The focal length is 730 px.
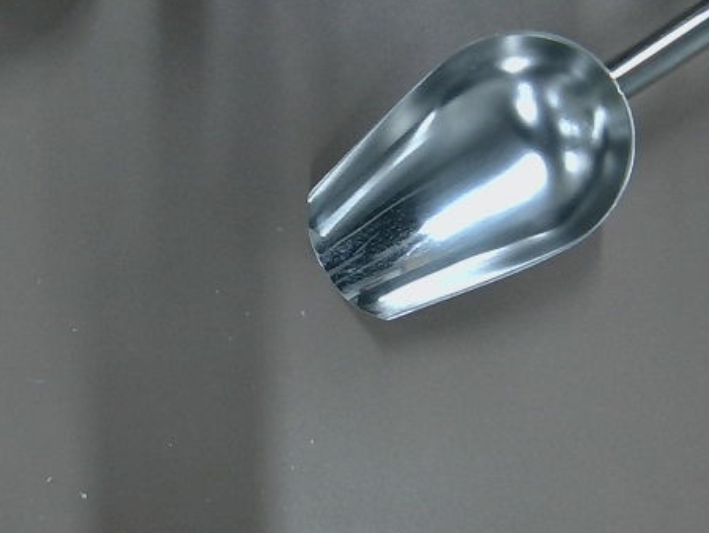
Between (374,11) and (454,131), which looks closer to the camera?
(454,131)

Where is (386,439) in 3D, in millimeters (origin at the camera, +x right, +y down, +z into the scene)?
(16, 83, 349)

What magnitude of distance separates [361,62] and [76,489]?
25.3 centimetres

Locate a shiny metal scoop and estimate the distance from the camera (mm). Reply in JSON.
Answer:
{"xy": [478, 177], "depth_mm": 330}

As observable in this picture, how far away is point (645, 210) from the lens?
0.352 metres

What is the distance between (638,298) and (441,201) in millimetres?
106

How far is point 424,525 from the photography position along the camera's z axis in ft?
1.138

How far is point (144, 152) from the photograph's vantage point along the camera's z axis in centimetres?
35.7

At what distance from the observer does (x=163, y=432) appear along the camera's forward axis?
1.151 ft

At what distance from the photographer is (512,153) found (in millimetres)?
329

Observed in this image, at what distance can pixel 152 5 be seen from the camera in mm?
360

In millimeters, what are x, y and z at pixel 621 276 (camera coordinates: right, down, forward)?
(125, 5, 351)

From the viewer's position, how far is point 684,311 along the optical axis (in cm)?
35.0

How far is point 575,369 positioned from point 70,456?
0.821 feet

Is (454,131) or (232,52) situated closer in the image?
(454,131)

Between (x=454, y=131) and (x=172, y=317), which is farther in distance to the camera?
(x=172, y=317)

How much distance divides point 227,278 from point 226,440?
8.0 cm

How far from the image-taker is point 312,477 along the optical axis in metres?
0.349
